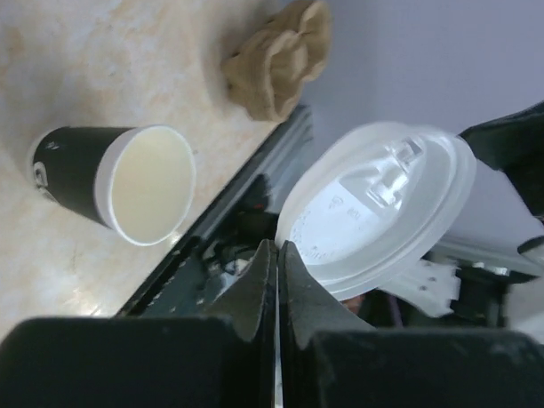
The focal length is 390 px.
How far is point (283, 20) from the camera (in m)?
0.530
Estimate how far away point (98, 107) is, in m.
0.350
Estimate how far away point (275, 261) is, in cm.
12.0
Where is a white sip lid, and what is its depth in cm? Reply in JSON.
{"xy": [374, 203], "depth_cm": 16.6}
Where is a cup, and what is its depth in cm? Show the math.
Pixel: (147, 188)
Edge pixels: (36, 187), (193, 184)
Size in pixels = sqrt((193 - 36)^2 + (187 - 184)^2) = 157 px
Real size: about 12.0 cm
Distance from the camera = focal length * real size / size in pixels = 390 * 12.0 / 157 = 29.8 cm
